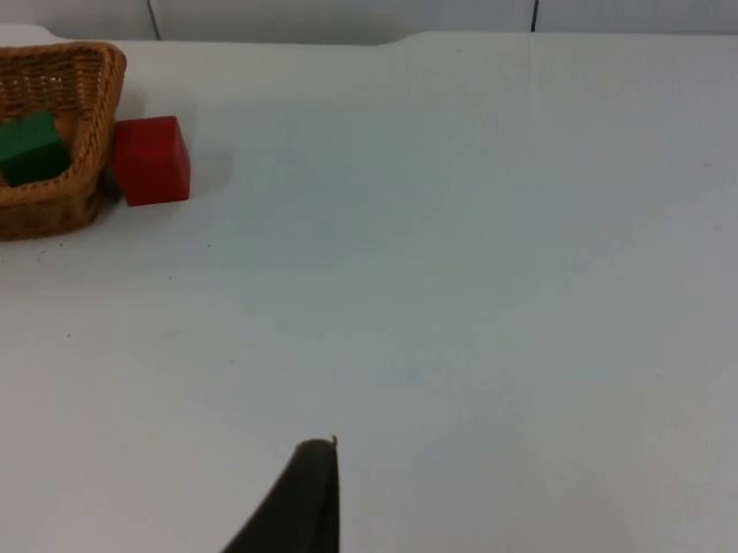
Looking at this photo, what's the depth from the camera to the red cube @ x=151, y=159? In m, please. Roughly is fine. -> About 0.54 meters.
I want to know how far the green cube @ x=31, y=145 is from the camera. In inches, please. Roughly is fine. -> About 21 inches.
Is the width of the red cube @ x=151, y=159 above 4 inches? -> No.
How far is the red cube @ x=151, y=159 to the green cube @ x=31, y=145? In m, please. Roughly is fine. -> About 0.08 meters.
